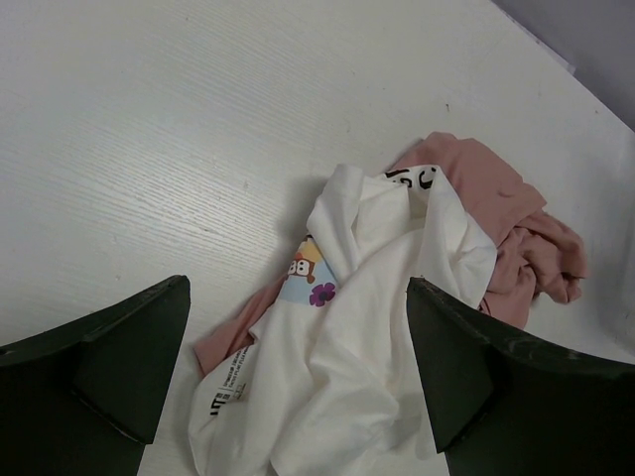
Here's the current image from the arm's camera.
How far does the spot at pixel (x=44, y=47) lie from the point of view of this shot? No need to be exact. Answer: 27 cm.
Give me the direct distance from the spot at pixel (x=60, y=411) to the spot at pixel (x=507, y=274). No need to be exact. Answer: 43 cm.
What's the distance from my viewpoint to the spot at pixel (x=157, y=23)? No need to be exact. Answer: 31 cm.
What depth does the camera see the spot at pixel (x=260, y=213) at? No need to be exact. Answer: 34 cm.
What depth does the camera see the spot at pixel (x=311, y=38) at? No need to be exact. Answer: 37 cm.
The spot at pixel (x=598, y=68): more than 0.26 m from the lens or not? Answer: Yes.
